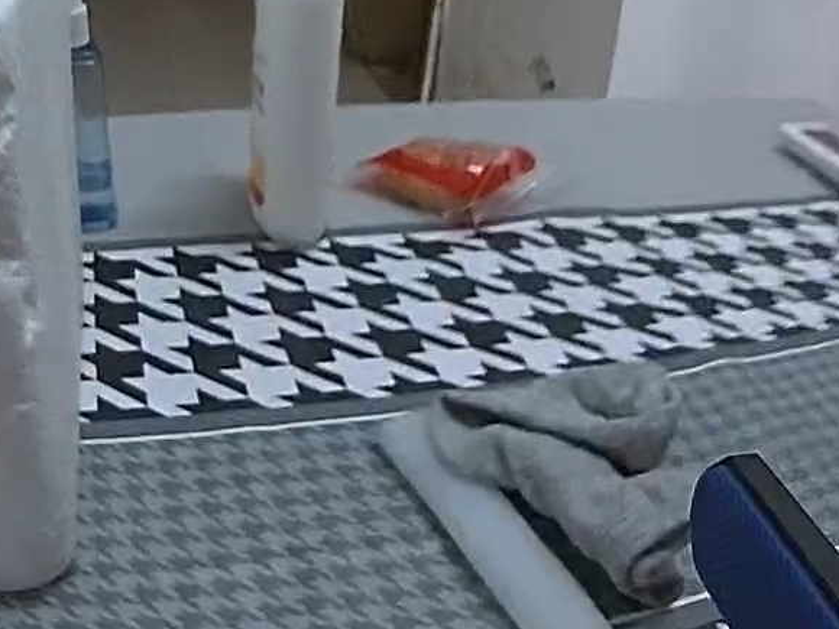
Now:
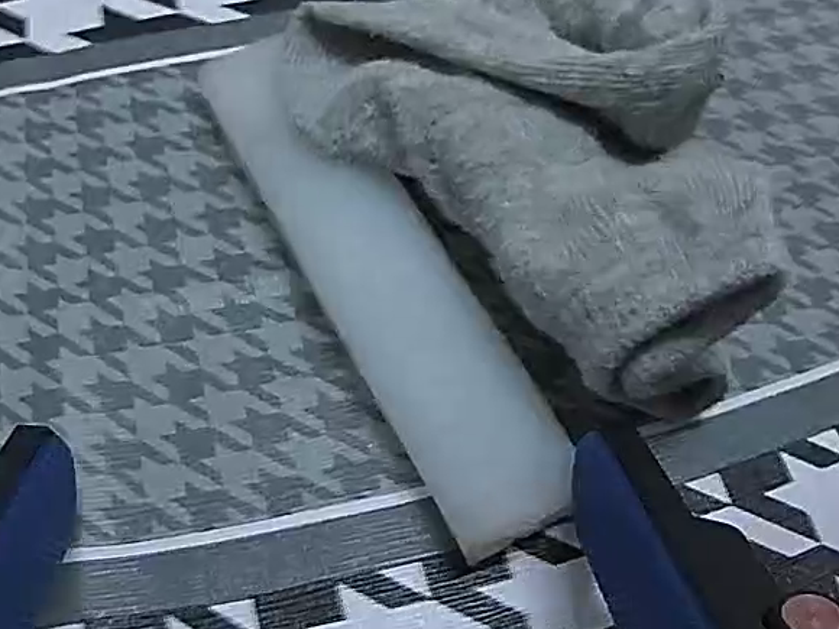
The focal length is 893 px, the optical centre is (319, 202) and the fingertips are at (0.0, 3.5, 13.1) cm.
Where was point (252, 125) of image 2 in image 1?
[413, 460]
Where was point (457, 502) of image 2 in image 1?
out of view
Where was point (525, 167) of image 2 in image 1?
[577, 478]
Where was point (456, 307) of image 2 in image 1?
[541, 555]
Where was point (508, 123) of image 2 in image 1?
[567, 457]
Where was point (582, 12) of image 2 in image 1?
[598, 396]
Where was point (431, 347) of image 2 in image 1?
[529, 575]
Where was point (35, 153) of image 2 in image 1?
[273, 468]
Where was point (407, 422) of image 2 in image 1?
[517, 610]
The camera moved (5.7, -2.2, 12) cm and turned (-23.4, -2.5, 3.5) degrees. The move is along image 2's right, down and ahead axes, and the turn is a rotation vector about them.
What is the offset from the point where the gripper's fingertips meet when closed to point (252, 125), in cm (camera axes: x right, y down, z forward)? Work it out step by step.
In image 1: (413, 460)
Lens distortion: small
Without the rotation = (413, 460) rotated by (23.4, 2.5, -3.5) degrees = (454, 81)
Parallax in x = 454 − 252 = 202 px
Pixels from centre = 454 − 319 = 135 px
Depth = (focal length × move right − pixels from centre × move ahead) ÷ parallax = (893 × 5.7 − 135 × 12) ÷ 202 = (5090.1 − 1620) ÷ 202 = 3470.1 ÷ 202 = 17.2 cm
Right of the camera = (x − centre x) × depth ÷ focal length = (252 − 319) × 17.2 ÷ 893 = -1.3 cm
Down from the camera = (y − centre y) × depth ÷ focal length = (125 − 202) × 17.2 ÷ 893 = -1.5 cm
Offset = (right, down, depth) − fingertips = (-1.3, -1.5, 17.2) − (0.0, 3.5, 13.1) = (-1.3, -5.0, 4.1) cm
Would the fingertips close on that exact spot? no
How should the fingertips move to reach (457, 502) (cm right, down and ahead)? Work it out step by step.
In image 1: out of view, so can't triangulate
Depth ≈ 12.0 cm
Right of the camera ≈ 1.9 cm
Down from the camera ≈ 4.2 cm
Offset = (right, down, depth) − fingertips = (1.9, 4.2, 12.0) − (0.0, 3.5, 13.1) = (1.9, 0.7, -1.1) cm
Would the fingertips close on that exact spot? yes
